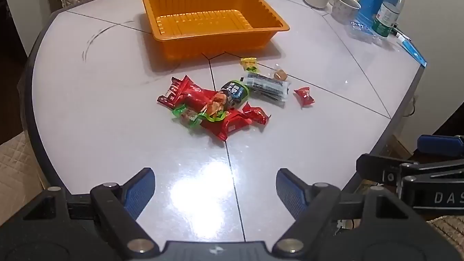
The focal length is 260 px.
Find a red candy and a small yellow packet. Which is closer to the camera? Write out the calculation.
Red candy: at (255, 113), depth ≈ 40.4 cm
Small yellow packet: at (249, 62), depth ≈ 49.5 cm
Compare the depths: 40.4 < 49.5
Closer to the camera: red candy
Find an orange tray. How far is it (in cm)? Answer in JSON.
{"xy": [205, 19], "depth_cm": 59.5}
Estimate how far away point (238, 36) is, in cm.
48.5
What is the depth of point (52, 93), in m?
0.401
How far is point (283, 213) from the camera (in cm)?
32.8
